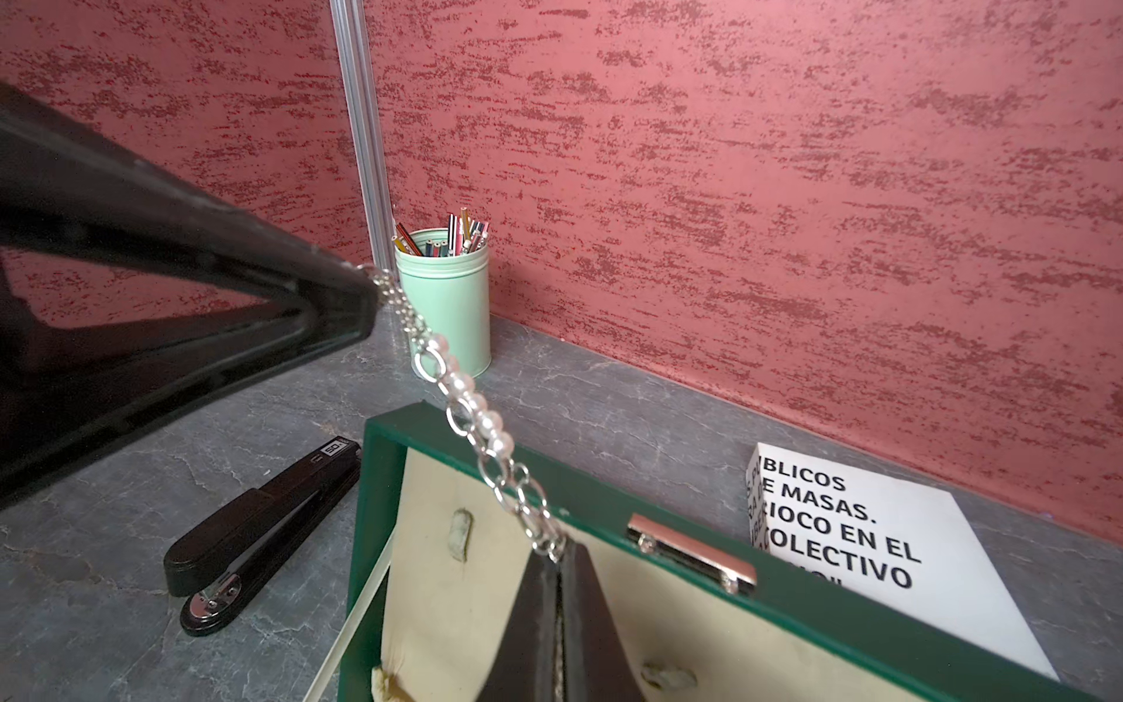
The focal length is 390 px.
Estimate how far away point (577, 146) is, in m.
0.50
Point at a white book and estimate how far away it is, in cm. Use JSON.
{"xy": [879, 532], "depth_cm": 30.9}
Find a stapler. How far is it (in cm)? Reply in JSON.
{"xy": [220, 564], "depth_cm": 25.9}
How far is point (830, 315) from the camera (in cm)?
43.6
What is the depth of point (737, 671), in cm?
11.5
